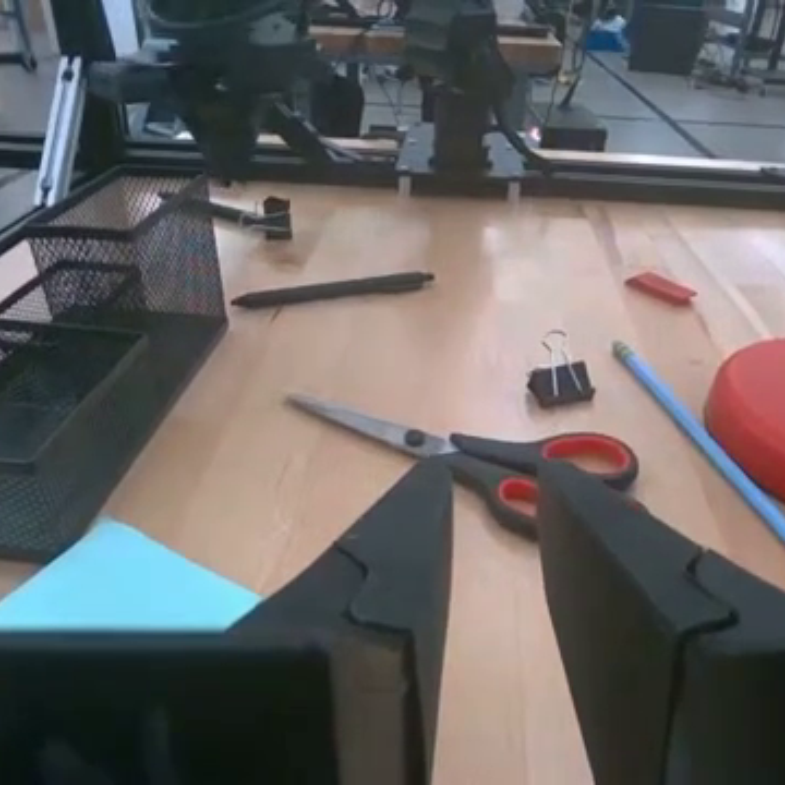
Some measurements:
The arm must reach the blue pencil at 674,406, starting from the red-handled scissors at 496,467; which direction across the image is that, right or left?
Right
Asked to hand over the right-hand one of the two as seen in the picture, which would you give, the red-handled scissors at 496,467 or the blue pencil at 674,406?
The blue pencil
